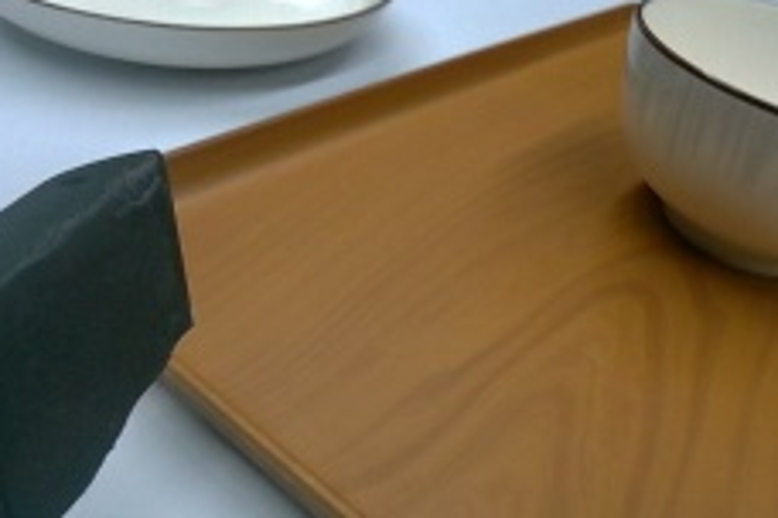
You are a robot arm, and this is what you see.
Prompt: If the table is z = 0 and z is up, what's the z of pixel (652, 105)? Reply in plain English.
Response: It's 5.0 centimetres up.

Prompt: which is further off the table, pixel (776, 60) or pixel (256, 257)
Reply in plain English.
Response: Pixel (776, 60) is higher.

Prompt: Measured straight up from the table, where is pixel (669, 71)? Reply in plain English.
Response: It's 6.2 centimetres up.

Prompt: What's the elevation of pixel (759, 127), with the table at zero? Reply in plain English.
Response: It's 6.0 centimetres up.

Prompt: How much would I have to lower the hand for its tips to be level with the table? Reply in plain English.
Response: I'd estimate 7.6 centimetres.

